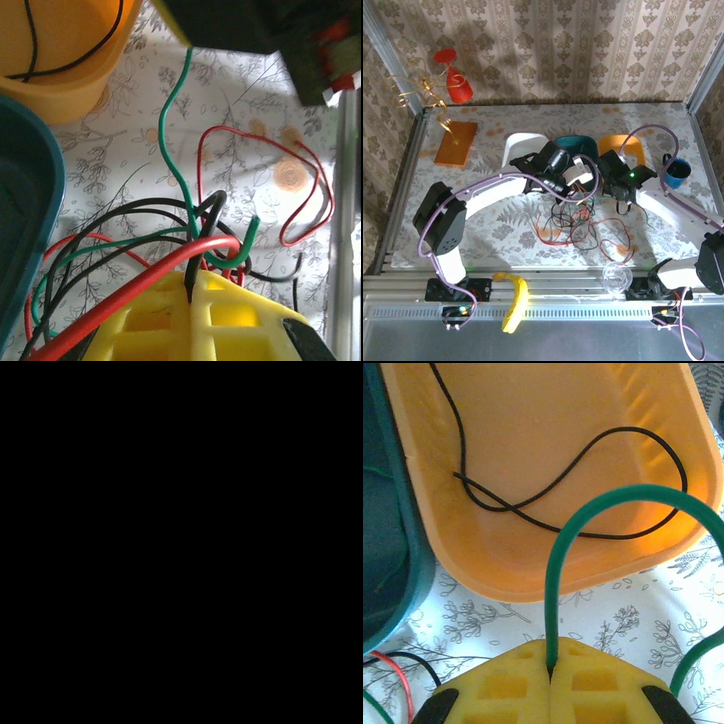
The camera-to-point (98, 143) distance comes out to 23.1 cm.
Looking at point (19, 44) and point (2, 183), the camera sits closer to point (2, 183).
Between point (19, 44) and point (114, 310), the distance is 24.2 cm.
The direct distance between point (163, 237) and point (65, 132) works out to 11.0 cm.
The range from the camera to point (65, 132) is 22.6 cm.
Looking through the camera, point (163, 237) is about 22.0 cm away.
